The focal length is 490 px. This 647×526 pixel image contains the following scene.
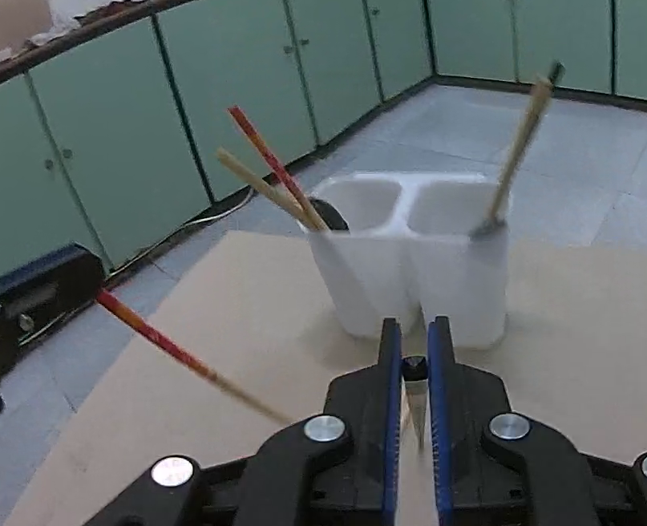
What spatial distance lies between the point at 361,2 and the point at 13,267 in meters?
1.658

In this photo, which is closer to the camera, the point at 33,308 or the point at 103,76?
the point at 33,308

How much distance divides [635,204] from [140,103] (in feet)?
5.025

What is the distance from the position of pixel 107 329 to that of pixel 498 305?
1.289 meters

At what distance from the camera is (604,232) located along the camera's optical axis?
1183 mm

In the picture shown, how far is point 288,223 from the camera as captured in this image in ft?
5.258

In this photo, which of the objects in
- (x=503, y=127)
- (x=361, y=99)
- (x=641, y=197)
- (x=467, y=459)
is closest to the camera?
(x=467, y=459)

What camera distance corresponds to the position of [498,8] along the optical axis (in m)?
1.892

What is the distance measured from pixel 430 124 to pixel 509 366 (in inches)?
70.29

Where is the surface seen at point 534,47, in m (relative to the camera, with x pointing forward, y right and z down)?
(1.886, 0.916, -0.952)

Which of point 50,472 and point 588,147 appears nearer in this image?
point 50,472

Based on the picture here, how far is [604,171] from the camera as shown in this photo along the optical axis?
4.600 ft

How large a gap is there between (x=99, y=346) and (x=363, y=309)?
1164mm

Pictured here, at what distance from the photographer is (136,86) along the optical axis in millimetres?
1365

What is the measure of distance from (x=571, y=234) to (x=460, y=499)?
1322 mm

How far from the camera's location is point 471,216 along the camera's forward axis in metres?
0.358

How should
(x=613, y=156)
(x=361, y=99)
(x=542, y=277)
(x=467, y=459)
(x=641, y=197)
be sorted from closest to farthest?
1. (x=467, y=459)
2. (x=542, y=277)
3. (x=641, y=197)
4. (x=613, y=156)
5. (x=361, y=99)

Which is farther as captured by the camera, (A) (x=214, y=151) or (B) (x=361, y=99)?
(B) (x=361, y=99)

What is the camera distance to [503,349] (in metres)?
0.374

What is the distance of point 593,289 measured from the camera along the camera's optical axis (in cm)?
39.2

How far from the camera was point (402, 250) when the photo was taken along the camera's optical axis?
336mm

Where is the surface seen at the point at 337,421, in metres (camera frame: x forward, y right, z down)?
(0.082, 0.002, 0.027)

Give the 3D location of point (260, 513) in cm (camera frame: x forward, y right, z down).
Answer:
(6.5, -1.0, 3.7)
